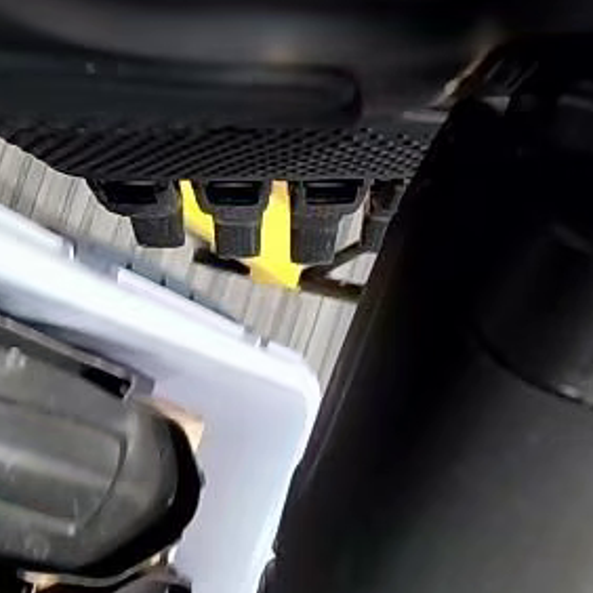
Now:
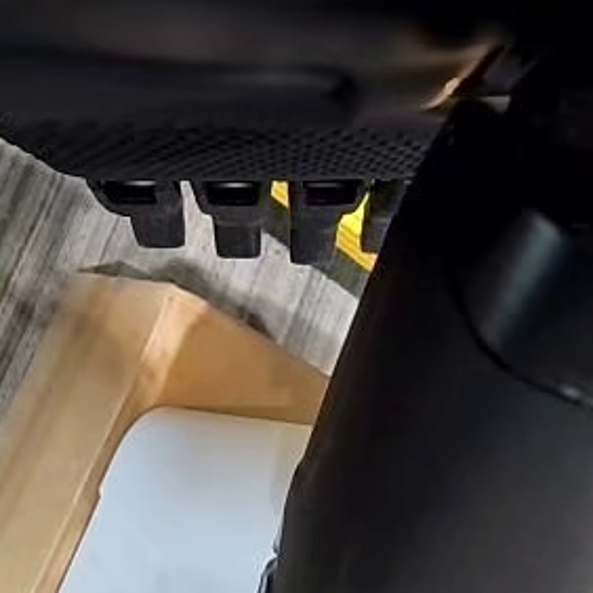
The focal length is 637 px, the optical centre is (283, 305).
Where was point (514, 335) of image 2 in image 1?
on the gripper
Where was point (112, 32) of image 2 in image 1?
on the gripper
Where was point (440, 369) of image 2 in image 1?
on the gripper
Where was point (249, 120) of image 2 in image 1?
on the gripper
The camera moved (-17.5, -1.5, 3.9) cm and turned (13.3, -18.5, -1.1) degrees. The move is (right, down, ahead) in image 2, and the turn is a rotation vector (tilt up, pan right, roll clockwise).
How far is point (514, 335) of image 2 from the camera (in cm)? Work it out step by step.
In image 1: it moves with the camera, so can't triangulate
Depth by eye ≈ 7.3 cm
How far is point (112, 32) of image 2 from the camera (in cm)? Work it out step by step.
In image 1: it moves with the camera, so can't triangulate
Depth by eye ≈ 5.7 cm
